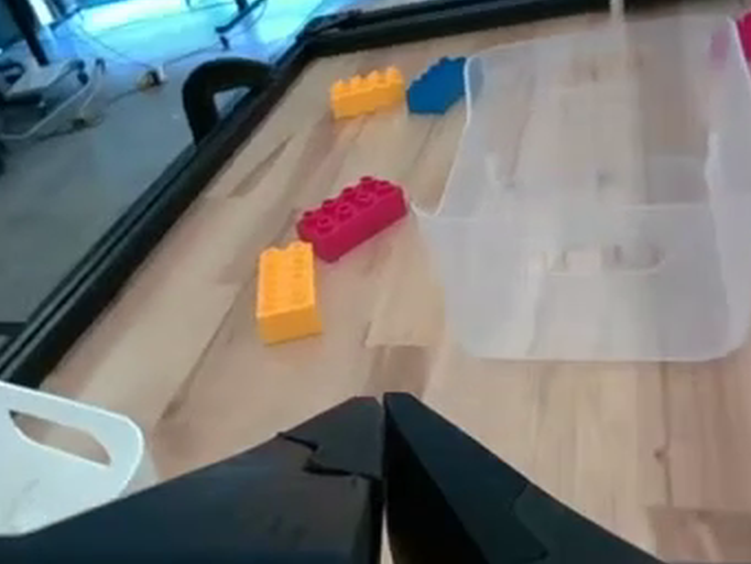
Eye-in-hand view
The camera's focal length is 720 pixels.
Sideways move to line up with the orange brick at (287, 298), please. Report lengths in inches. Answer in a sentence. Answer: The lateral offset of the orange brick at (287, 298) from the gripper fingertips is 1 in to the left.
After a 19 in push forward along its pointing axis, is the end effector still shy of the red block at (364, 208)? True or false? Answer: False.
